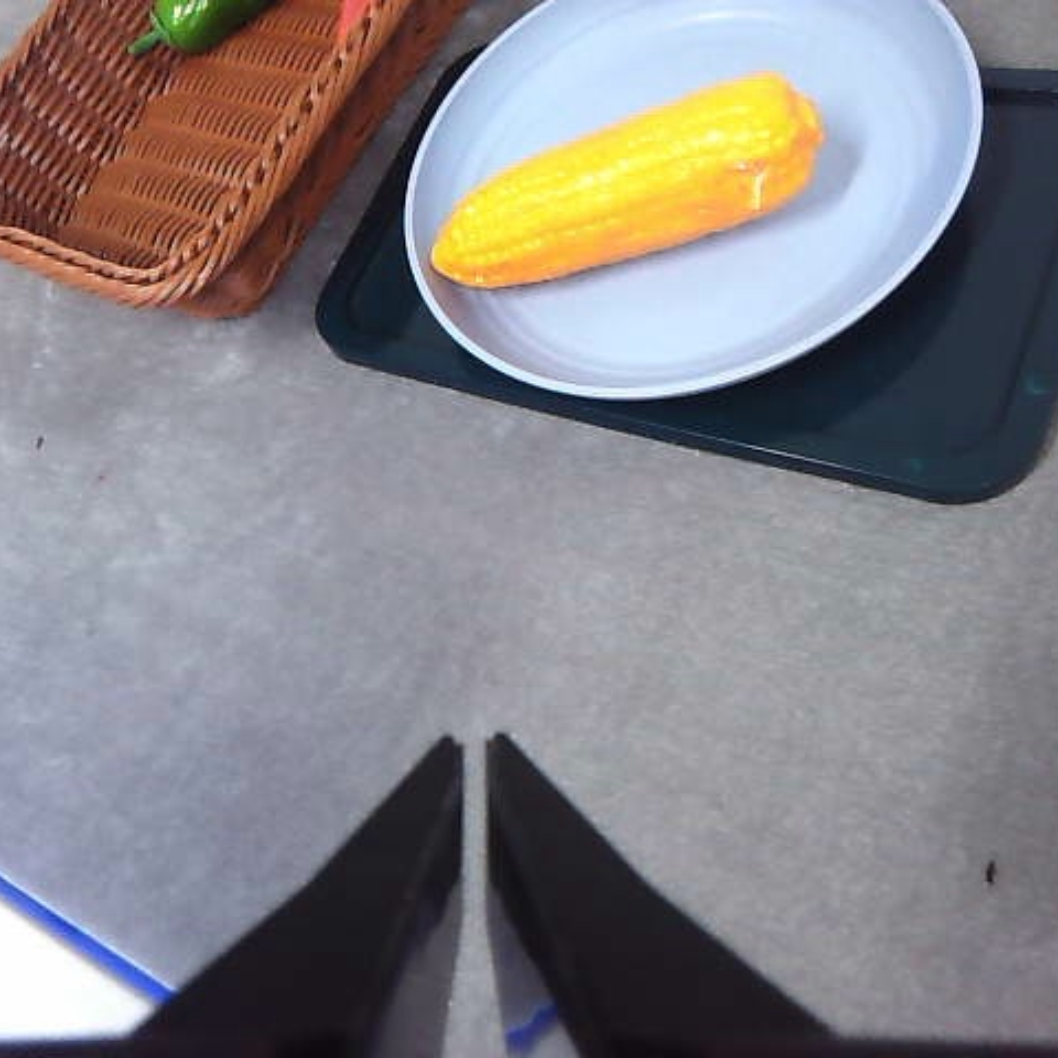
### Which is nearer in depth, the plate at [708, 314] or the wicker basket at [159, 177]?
Between the wicker basket at [159, 177] and the plate at [708, 314], the nearer to the camera turns out to be the plate.

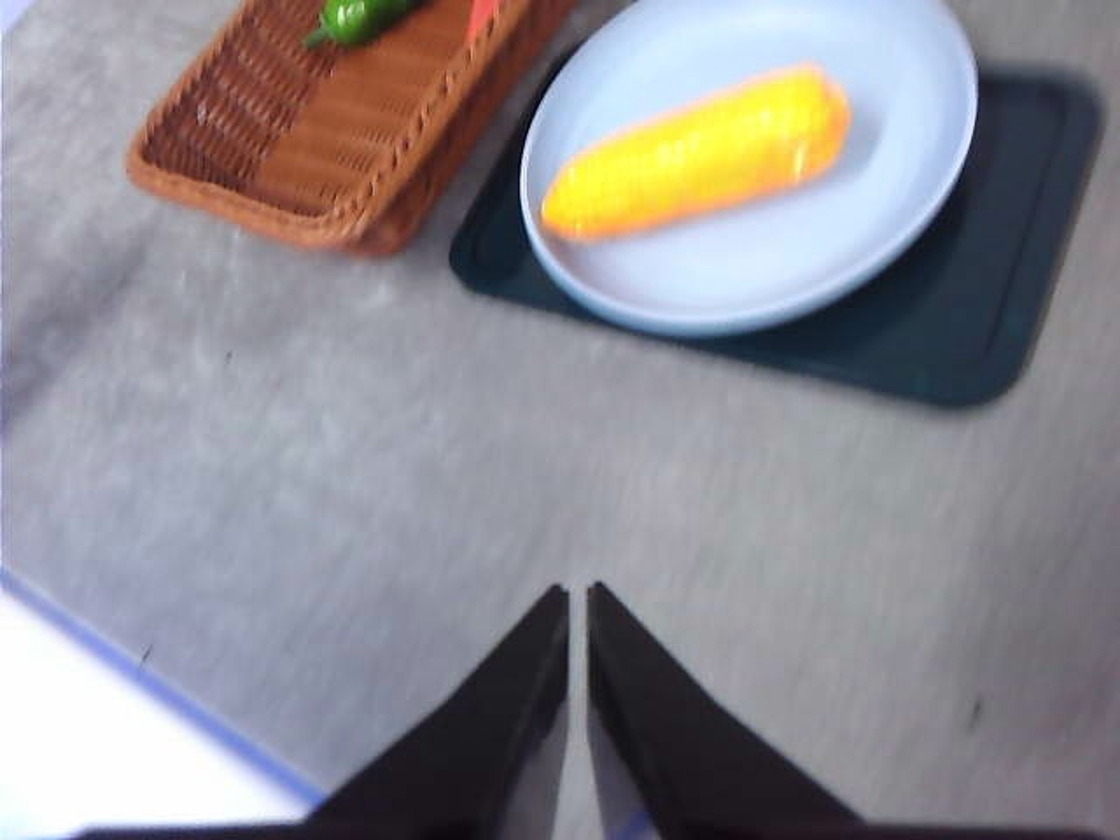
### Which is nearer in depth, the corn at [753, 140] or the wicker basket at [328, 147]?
Between the wicker basket at [328, 147] and the corn at [753, 140], the nearer to the camera turns out to be the corn.

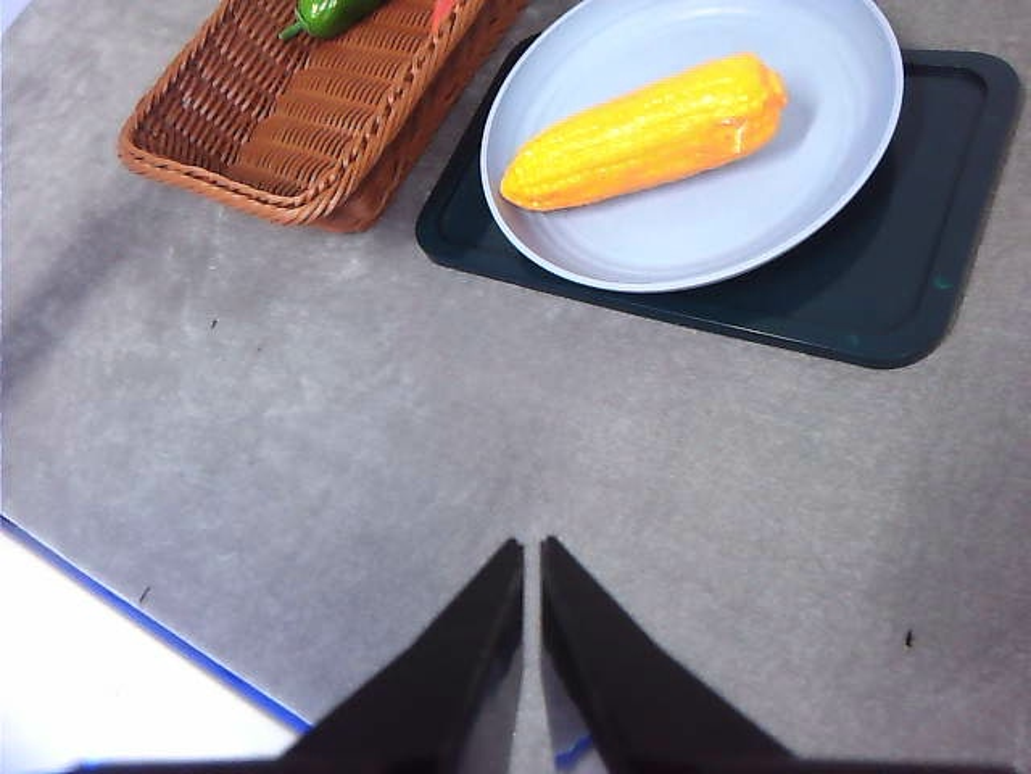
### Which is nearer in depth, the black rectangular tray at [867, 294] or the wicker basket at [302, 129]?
Between the wicker basket at [302, 129] and the black rectangular tray at [867, 294], the nearer to the camera turns out to be the black rectangular tray.

